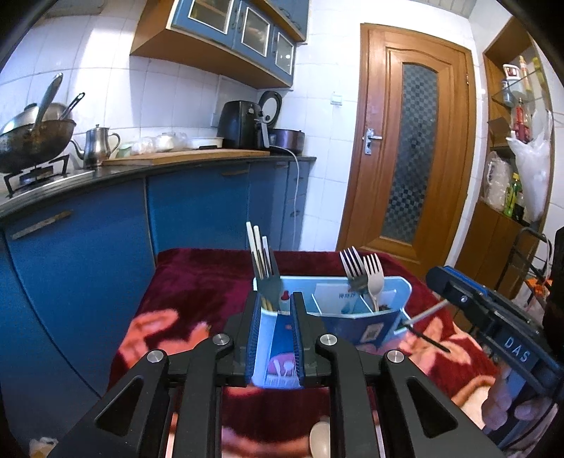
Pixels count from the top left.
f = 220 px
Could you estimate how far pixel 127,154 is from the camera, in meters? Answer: 0.670
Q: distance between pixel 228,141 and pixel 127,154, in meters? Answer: 0.533
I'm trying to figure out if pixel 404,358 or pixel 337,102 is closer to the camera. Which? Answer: pixel 404,358
